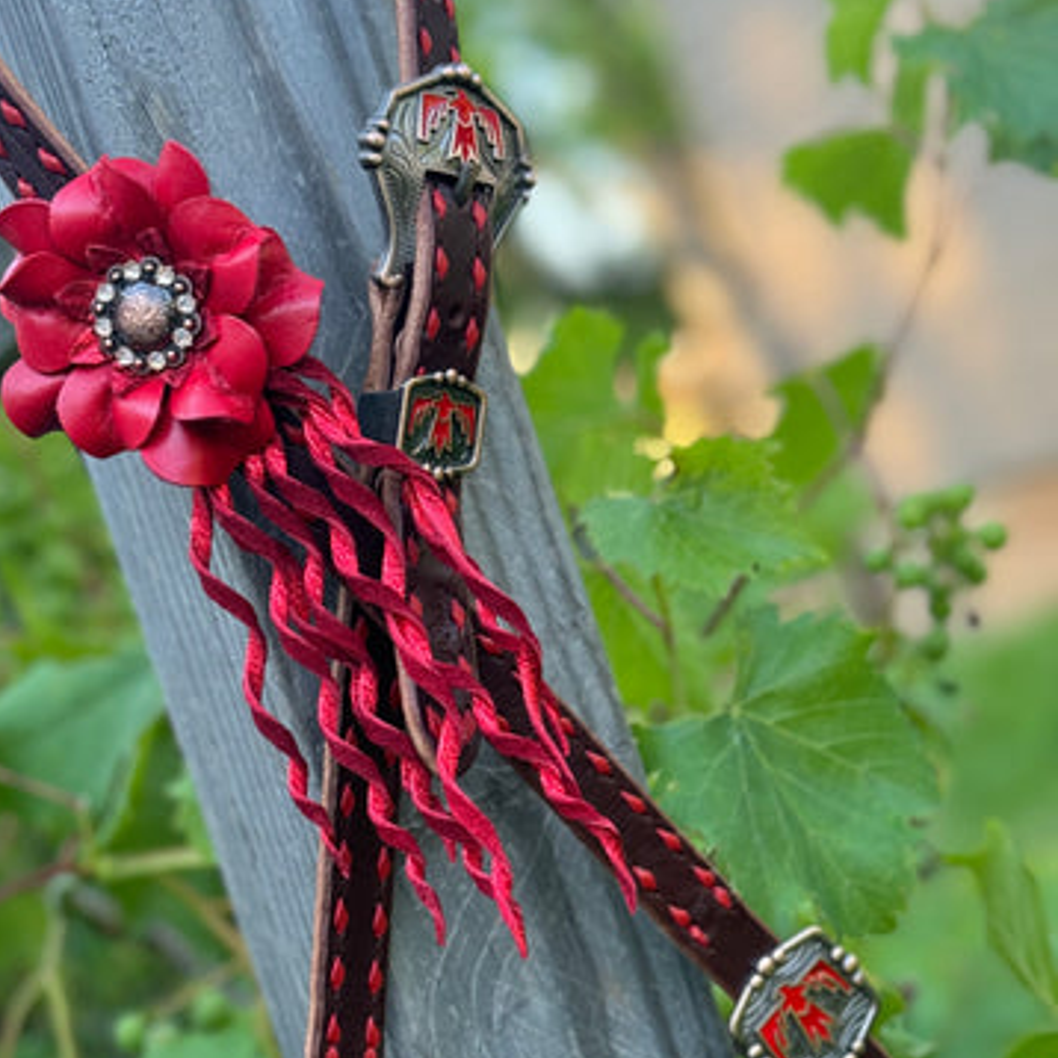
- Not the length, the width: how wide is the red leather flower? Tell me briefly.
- Measured across, the red leather flower comes to 0.073m.
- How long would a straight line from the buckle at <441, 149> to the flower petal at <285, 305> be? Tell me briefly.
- distance from the buckle at <441, 149> to the flower petal at <285, 305> is roughly 0.055m
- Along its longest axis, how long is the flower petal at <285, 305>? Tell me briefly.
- The overall length of the flower petal at <285, 305> works out to 0.029m.
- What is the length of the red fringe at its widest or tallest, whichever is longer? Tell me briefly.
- The longest measurement of the red fringe is around 0.142m.
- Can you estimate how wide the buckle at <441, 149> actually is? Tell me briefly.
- In reality, the buckle at <441, 149> is 0.039m wide.
